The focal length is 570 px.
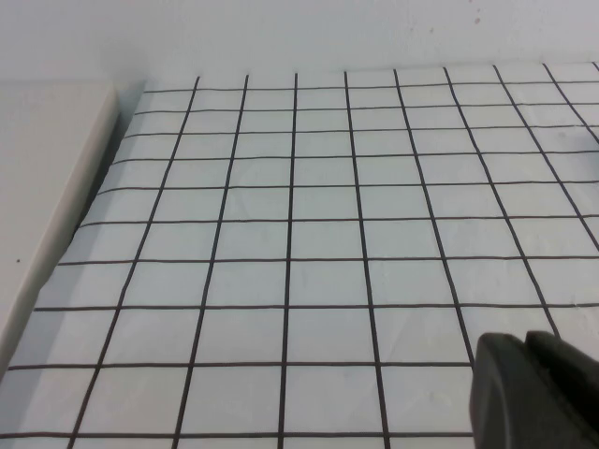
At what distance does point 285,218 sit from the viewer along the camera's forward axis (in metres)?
0.393

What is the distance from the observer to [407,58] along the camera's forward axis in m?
0.555

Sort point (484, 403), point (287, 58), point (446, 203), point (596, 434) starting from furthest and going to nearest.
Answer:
point (287, 58) → point (446, 203) → point (484, 403) → point (596, 434)

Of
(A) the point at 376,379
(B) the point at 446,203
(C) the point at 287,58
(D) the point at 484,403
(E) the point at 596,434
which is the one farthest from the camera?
(C) the point at 287,58

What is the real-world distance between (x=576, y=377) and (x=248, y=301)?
25.5 cm

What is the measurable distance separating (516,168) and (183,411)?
0.301 m

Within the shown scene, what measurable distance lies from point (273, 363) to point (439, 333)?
0.093 meters

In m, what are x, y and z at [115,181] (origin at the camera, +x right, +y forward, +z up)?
(-0.139, 0.438, 0.043)

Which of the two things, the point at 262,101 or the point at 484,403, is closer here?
the point at 484,403

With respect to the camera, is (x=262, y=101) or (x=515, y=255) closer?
(x=515, y=255)

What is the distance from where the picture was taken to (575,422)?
0.078 meters

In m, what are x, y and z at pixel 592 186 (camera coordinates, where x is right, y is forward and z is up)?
(0.213, 0.412, 0.037)

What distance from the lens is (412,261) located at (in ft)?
1.174

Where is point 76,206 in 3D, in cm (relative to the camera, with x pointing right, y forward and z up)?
(-16.6, 43.1, 2.4)

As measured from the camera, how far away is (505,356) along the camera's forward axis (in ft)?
0.321

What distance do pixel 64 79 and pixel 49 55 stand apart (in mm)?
26

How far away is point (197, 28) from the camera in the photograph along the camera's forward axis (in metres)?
0.531

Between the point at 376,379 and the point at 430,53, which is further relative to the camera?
the point at 430,53

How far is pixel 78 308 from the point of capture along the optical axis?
1.099 feet

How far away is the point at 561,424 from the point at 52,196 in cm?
40.8

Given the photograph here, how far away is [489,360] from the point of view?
0.335 feet

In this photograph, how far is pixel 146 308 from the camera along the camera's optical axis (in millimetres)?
333

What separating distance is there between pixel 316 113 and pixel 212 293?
22.7 centimetres
